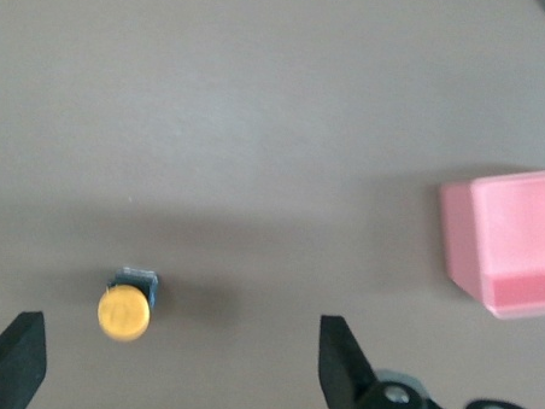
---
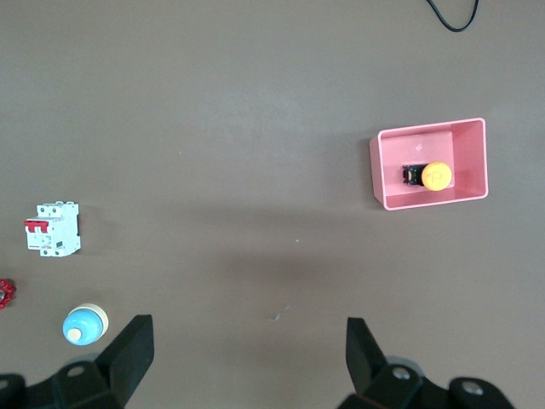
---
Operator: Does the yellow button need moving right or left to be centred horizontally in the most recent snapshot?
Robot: left
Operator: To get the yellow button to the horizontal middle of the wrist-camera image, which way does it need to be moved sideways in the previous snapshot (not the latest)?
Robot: right
